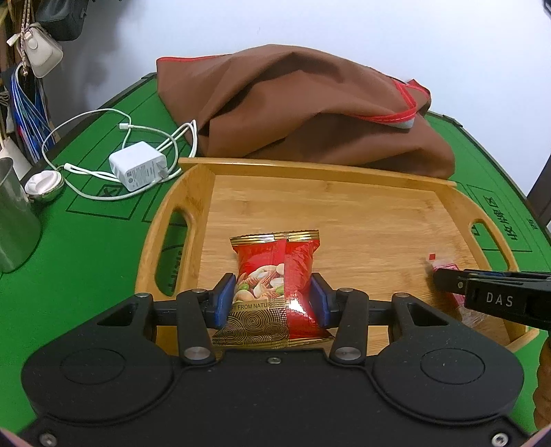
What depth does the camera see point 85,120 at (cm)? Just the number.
38.7
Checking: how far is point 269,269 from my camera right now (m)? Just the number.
0.147
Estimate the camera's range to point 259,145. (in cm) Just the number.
27.0
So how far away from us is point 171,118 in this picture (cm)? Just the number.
41.1
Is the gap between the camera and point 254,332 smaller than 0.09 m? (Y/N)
N.
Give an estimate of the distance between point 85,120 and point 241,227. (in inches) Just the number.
17.1
